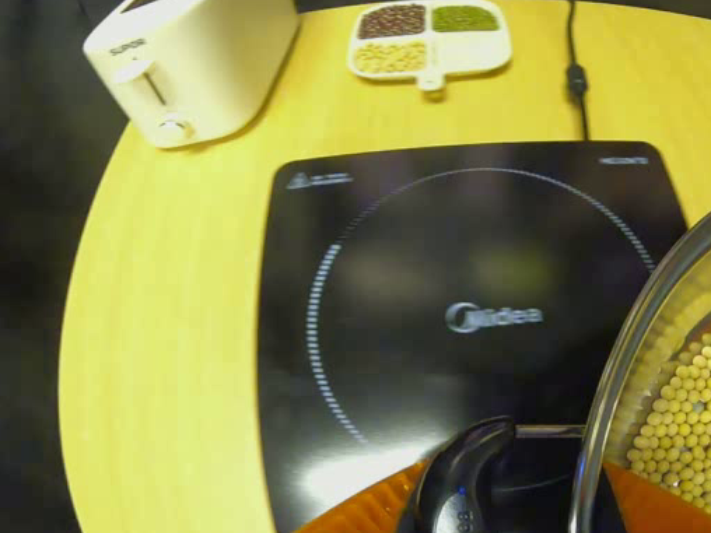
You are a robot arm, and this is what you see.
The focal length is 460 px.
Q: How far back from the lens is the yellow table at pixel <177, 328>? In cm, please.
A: The distance between the lens and the yellow table at pixel <177, 328> is 30.1 cm.
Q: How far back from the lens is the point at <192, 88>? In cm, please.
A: The distance between the lens and the point at <192, 88> is 31.3 cm.
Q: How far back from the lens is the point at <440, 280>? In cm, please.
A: The distance between the lens and the point at <440, 280> is 23.1 cm.
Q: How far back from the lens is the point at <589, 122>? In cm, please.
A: The distance between the lens and the point at <589, 122> is 31.2 cm.
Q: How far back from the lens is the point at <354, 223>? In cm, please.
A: The distance between the lens and the point at <354, 223> is 25.9 cm.
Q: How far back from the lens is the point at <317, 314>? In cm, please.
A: The distance between the lens and the point at <317, 314> is 24.0 cm.
